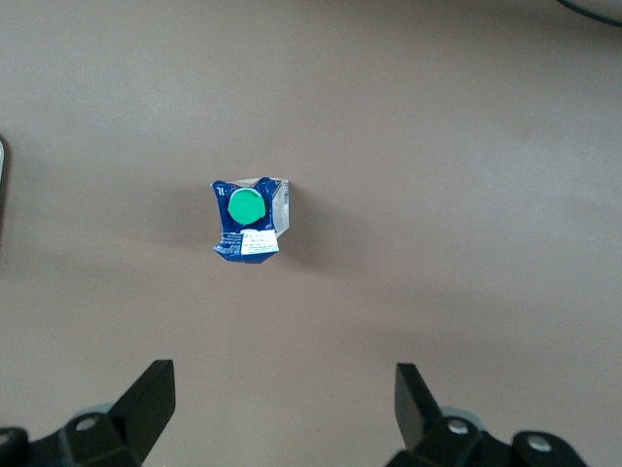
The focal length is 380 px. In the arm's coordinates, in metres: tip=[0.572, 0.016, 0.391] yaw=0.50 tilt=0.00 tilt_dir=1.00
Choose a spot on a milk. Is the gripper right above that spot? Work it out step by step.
Milk: pixel (248, 221)
Going straight down, the gripper lands at: (302, 245)
Offset right in the picture ≈ -0.047 m
Offset up in the picture ≈ 0.051 m
Picture right, in the arm's axes = (cos(yaw), sin(yaw)) = (cos(0.50), sin(0.50)) = (0.878, 0.479)
Picture up, in the arm's axes = (-sin(yaw), cos(yaw)) = (-0.479, 0.878)
Move = offset right × picture right + offset up × picture up = -0.047 × (0.878, 0.479) + 0.051 × (-0.479, 0.878) = (-0.066, 0.022) m
Target = tip + move = (0.572, 0.016) + (-0.066, 0.022) = (0.506, 0.038) m
Distance to move = √((-0.066)² + 0.022²) = 0.070 m
Lined up (within 0.02 m)? 0.070 ≥ 0.02, so no
